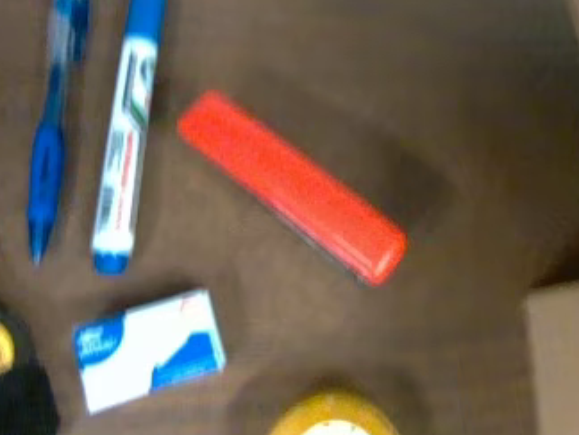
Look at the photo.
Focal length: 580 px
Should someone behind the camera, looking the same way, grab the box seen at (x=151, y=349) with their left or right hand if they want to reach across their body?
Right
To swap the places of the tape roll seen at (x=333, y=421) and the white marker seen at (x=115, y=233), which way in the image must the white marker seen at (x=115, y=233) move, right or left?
Right
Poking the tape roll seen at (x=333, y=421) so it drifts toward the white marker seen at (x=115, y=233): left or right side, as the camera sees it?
Right
